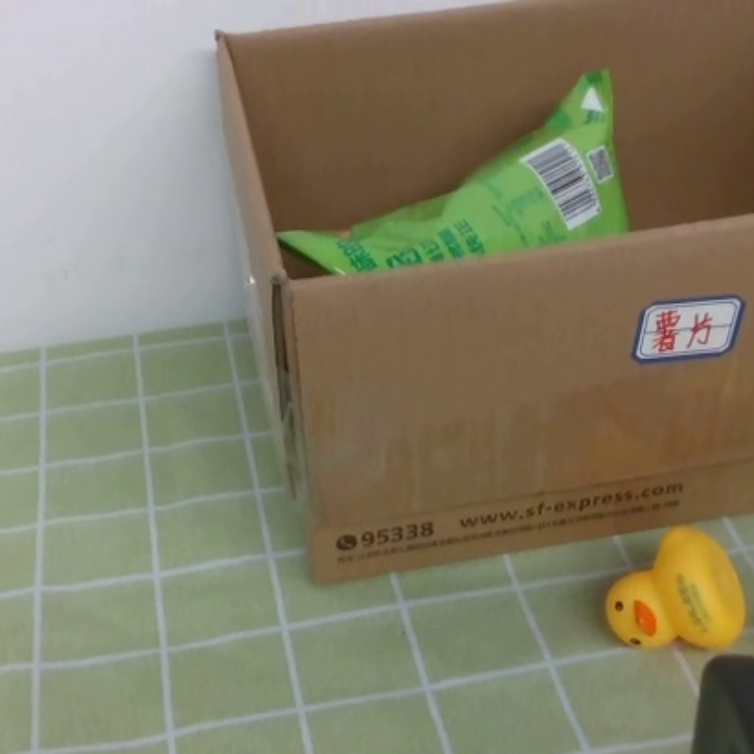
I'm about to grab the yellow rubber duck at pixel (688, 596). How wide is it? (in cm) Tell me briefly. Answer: Around 4.8cm across.
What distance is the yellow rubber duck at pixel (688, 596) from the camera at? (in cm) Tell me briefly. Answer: Maybe 41.6cm.
